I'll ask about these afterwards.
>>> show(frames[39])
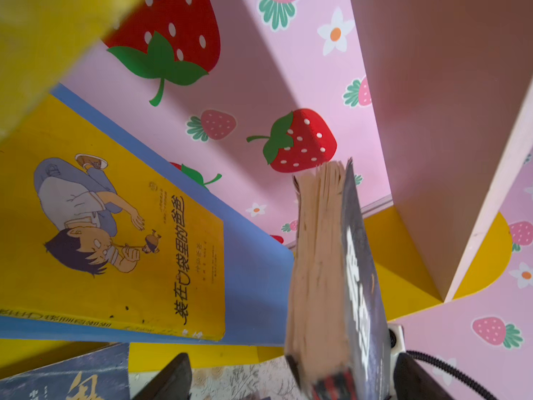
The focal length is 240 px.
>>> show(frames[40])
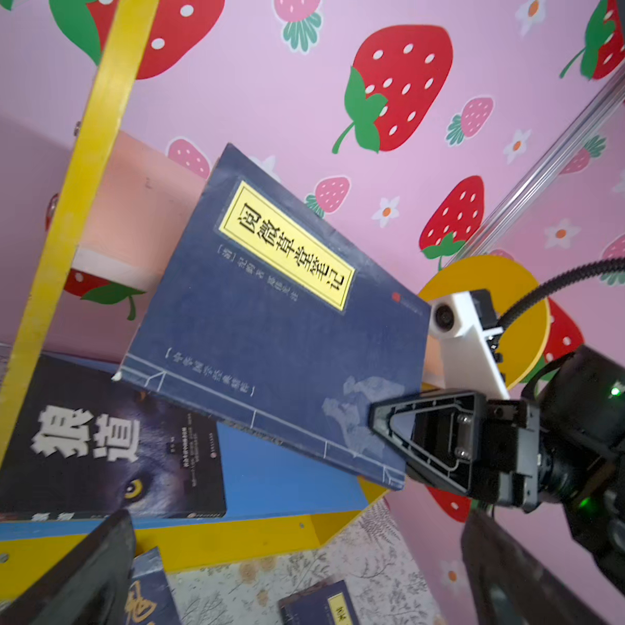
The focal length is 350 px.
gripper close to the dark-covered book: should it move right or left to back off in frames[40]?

right

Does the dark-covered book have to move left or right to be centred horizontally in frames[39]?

right

